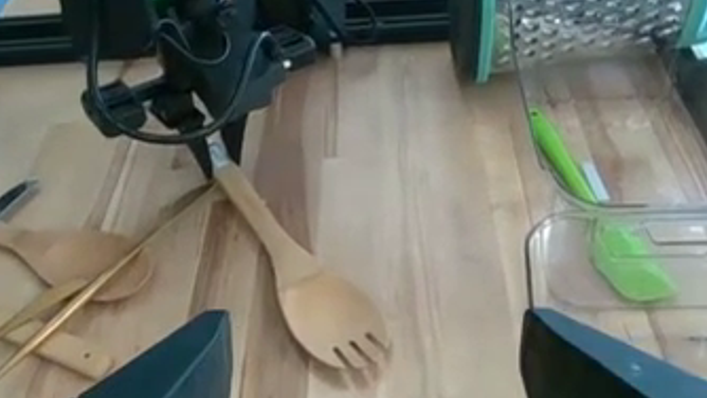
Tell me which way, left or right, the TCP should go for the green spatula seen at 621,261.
right

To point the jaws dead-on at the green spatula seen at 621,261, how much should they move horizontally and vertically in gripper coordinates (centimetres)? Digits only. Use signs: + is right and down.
[20, 14]

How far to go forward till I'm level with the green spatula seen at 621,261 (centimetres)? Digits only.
35

